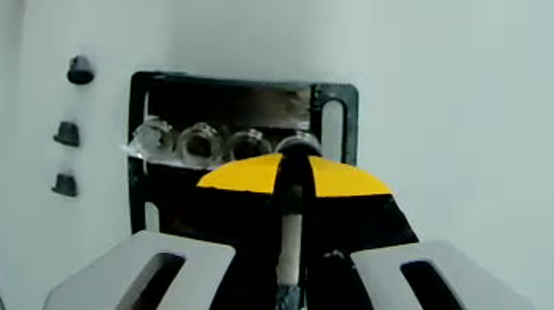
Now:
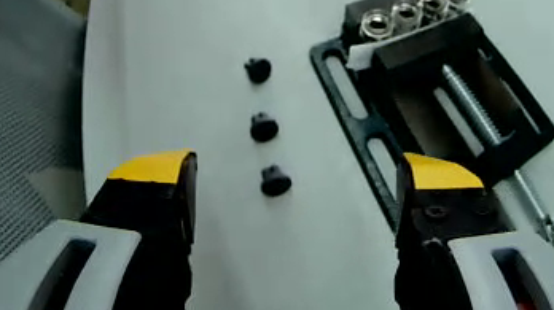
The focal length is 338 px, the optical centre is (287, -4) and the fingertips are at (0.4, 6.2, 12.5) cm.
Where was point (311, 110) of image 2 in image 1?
[113, 140]
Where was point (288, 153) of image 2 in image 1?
[83, 168]
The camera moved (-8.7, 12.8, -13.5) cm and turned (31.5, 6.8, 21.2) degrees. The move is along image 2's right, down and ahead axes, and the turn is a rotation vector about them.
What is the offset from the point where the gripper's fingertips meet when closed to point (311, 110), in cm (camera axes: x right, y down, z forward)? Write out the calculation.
Match in image 1: (113, 140)
Lens distortion: too large to triangulate
Depth ≈ 21.9 cm
Right of the camera ≈ 1.6 cm
Down from the camera ≈ 7.7 cm
From the fingertips = (right, down, depth) - fingertips = (1.6, 7.7, 21.9) - (0.4, 6.2, 12.5) = (1.2, 1.5, 9.4) cm
If I closed now, would that point be between the fingertips? no
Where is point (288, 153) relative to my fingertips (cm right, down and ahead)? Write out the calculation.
Match in image 1: (83, 168)
Lens distortion: too large to triangulate
Depth ≈ 19.8 cm
Right of the camera ≈ 0.1 cm
Down from the camera ≈ 10.0 cm
From the fingertips = (right, down, depth) - fingertips = (0.1, 10.0, 19.8) - (0.4, 6.2, 12.5) = (-0.3, 3.8, 7.3) cm
If I closed now, would that point be between the fingertips? no
